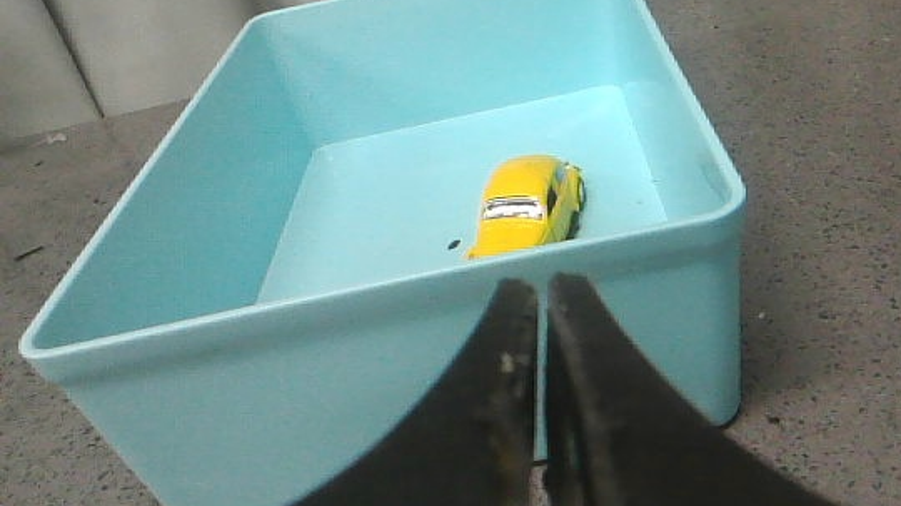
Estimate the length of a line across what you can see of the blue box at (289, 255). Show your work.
Real span ≈ 24.0 cm
Edges: (45, 304), (733, 167)
Apparent span = √((733 - 45)² + (304 - 167)²) = 702 px
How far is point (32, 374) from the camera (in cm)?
42.4
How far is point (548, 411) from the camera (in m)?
0.103
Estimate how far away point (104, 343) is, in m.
0.264
